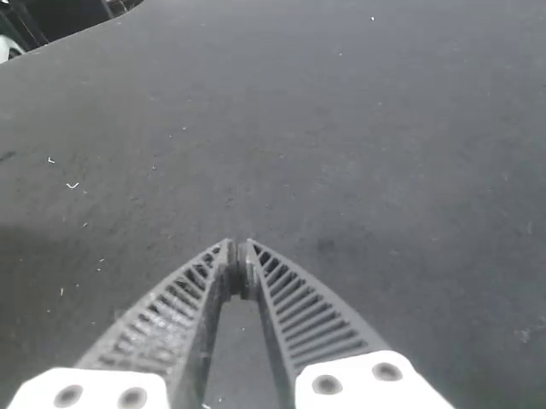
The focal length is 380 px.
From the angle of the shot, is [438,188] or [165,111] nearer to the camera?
[438,188]

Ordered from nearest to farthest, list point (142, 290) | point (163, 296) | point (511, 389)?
point (163, 296), point (511, 389), point (142, 290)

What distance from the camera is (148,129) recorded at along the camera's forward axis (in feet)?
0.946

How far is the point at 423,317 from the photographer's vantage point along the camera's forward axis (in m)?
0.176

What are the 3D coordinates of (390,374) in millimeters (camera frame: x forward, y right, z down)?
(81, 23, 35)

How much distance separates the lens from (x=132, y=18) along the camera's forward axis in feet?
1.279

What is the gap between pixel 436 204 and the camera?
0.682ft

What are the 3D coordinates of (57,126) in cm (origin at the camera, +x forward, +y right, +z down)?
(31.0, -18.0, -6.3)

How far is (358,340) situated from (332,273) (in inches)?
4.22

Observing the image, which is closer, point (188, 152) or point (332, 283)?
point (332, 283)

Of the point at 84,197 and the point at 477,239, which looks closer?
the point at 477,239

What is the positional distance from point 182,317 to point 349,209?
0.137m

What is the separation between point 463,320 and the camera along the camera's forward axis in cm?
17.2

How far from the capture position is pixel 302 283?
0.368ft

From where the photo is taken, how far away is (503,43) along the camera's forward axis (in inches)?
10.66

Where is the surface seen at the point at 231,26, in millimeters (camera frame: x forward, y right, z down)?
(348, -45, -160)

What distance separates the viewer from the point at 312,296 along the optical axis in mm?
105

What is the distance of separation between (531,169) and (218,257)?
0.180 metres

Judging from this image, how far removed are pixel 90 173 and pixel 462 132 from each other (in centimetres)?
24.7

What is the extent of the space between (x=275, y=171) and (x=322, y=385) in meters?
0.175

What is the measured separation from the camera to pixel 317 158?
0.242 m

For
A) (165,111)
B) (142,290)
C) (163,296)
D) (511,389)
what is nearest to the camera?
(163,296)

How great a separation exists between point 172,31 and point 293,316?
1.113ft
